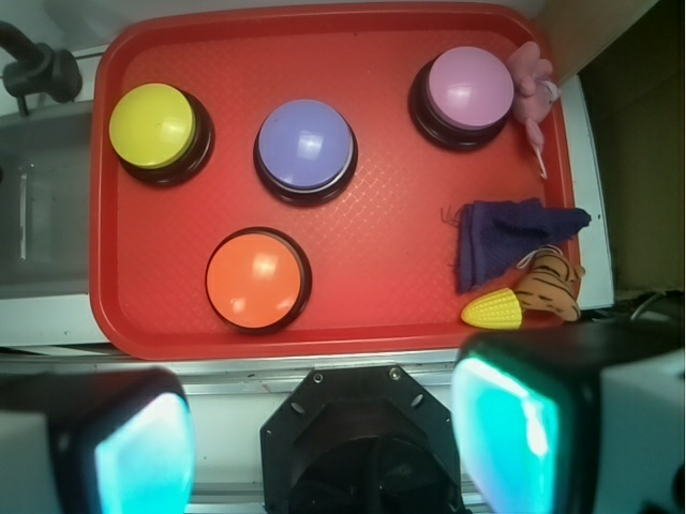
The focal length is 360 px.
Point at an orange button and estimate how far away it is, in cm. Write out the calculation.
Pixel: (258, 270)
Edge pixels: (206, 279), (309, 279)
Apparent size = 309 - 206 = 103 px
Physical size ≈ 7.6 cm
Depth = focal length * physical size / apparent size = 360 * 7.6 / 103 = 26.6 cm
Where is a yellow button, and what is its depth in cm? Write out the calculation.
Pixel: (153, 118)
Edge pixels: (112, 145), (190, 107)
Apparent size = sqrt((190 - 112)^2 + (145 - 107)^2) = 87 px
Physical size ≈ 6.9 cm
Depth = focal length * physical size / apparent size = 360 * 6.9 / 87 = 28.6 cm
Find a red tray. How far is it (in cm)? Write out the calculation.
Pixel: (379, 246)
Edge pixels: (91, 189), (568, 171)
Apparent size = sqrt((568 - 91)^2 + (189 - 171)^2) = 477 px
Physical size ≈ 40.4 cm
Depth = focal length * physical size / apparent size = 360 * 40.4 / 477 = 30.5 cm
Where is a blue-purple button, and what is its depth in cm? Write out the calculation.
Pixel: (306, 155)
Edge pixels: (256, 147), (355, 151)
Apparent size = sqrt((355 - 256)^2 + (151 - 147)^2) = 99 px
Physical size ≈ 7.6 cm
Depth = focal length * physical size / apparent size = 360 * 7.6 / 99 = 27.6 cm
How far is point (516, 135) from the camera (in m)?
0.31
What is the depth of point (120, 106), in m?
0.27
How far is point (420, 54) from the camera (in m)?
0.31
